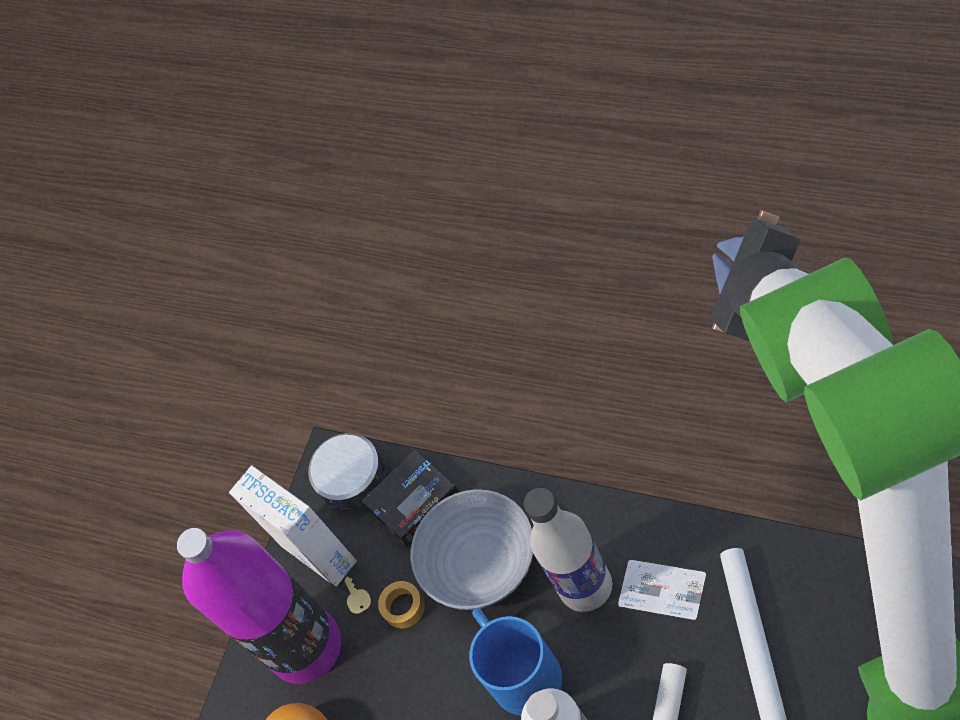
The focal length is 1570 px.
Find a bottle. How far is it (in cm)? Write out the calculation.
Pixel: (258, 604)
Endpoints: (225, 631), (286, 571)
Size in pixels = √((286 − 225)² + (631 − 571)²) = 86 px
Physical size ≈ 8.5 cm
Distance from the camera = focal length × physical size ÷ size in pixels = 1570 × 8.5 ÷ 86 = 155.2 cm
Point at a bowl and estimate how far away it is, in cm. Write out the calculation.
Pixel: (472, 549)
Endpoints: (472, 490), (472, 609)
Size in pixels = 609 − 490 = 119 px
Physical size ≈ 13.3 cm
Distance from the camera = focal length × physical size ÷ size in pixels = 1570 × 13.3 ÷ 119 = 175.5 cm
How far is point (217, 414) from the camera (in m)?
3.052
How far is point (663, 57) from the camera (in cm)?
319.1
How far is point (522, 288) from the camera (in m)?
3.012
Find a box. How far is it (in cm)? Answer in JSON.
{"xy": [293, 525], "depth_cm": 164.8}
